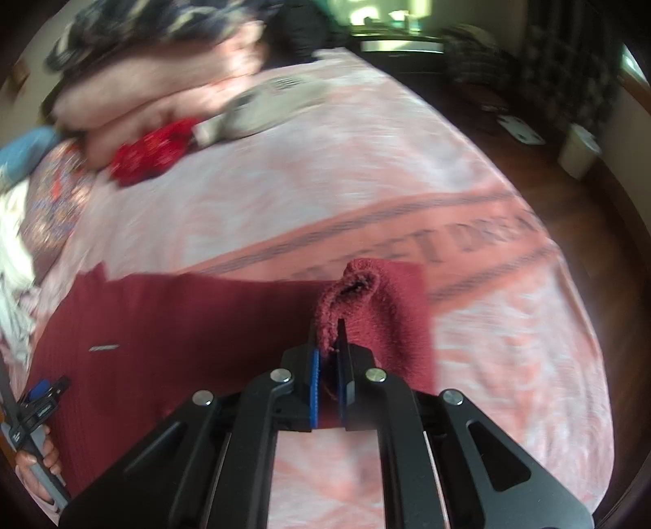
<question>Out of pixel (284, 88) and the pink bedspread near (468, 244), which one is the farther away? Answer null if you can't see it.</question>
<answer>Pixel (284, 88).</answer>
<question>Which is closest to the camera between pixel (433, 315) and pixel (465, 210)?</question>
<answer>Pixel (433, 315).</answer>
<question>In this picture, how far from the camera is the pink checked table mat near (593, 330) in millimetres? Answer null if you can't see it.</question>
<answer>null</answer>
<question>Range to pixel (455, 75) in millimetres?</question>
<answer>920 millimetres.</answer>
